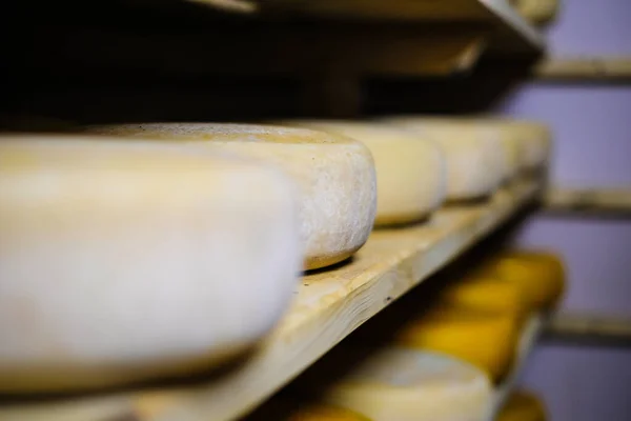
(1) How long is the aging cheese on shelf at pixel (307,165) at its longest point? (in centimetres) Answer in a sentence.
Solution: It measures roughly 28 centimetres.
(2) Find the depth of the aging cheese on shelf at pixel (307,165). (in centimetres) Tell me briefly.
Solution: Looks like 124 centimetres.
